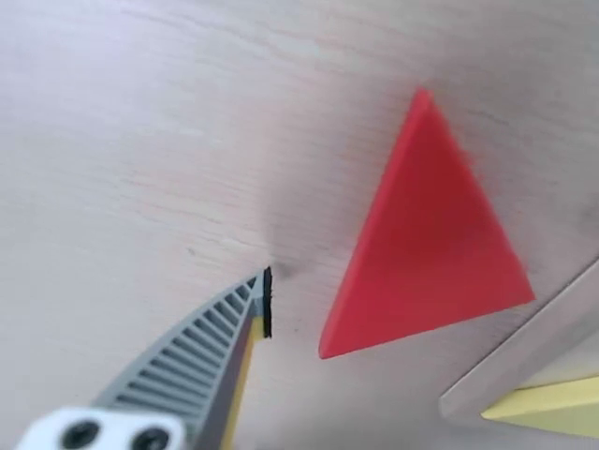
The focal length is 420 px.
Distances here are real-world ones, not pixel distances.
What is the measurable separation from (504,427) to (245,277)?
0.132 metres

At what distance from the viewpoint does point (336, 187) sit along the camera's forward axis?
0.104m

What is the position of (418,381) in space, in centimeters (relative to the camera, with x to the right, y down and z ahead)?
(4.9, 6.1, 16.2)

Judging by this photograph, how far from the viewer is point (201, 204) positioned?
0.111m

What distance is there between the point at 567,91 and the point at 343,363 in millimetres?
115

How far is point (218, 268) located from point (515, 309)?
90 millimetres

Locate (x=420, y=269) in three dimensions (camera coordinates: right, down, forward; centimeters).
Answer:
(3.5, 1.3, 11.4)

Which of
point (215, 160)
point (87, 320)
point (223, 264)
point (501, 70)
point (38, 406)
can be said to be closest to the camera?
point (501, 70)

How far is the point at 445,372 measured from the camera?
156mm

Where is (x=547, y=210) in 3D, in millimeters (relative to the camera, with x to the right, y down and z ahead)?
(62, -2, 102)

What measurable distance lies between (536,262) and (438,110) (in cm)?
5.6

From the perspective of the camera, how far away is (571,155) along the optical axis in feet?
0.301

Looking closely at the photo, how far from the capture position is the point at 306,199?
0.107 m

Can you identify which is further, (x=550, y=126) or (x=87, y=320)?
(x=87, y=320)

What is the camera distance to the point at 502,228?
107 millimetres

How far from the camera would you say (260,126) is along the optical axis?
9.5cm

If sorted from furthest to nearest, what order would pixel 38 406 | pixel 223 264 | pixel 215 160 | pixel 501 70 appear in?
pixel 38 406
pixel 223 264
pixel 215 160
pixel 501 70

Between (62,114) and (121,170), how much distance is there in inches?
0.69

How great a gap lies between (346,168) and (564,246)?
6.0cm

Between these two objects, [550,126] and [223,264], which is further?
[223,264]

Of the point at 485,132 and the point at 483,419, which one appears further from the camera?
the point at 483,419

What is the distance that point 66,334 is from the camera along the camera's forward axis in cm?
16.1

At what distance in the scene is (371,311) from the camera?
0.128m
